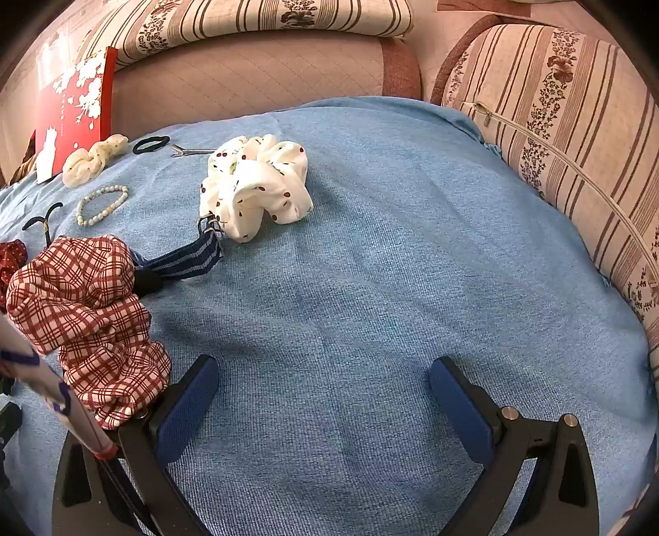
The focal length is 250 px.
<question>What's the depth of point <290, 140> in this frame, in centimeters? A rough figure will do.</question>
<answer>25</answer>
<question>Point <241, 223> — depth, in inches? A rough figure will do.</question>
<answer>5</answer>
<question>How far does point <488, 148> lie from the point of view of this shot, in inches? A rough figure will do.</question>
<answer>13</answer>
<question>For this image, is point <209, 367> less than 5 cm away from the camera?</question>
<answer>No.</answer>
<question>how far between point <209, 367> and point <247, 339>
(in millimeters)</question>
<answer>24</answer>
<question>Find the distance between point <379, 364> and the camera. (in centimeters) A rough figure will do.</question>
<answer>11</answer>
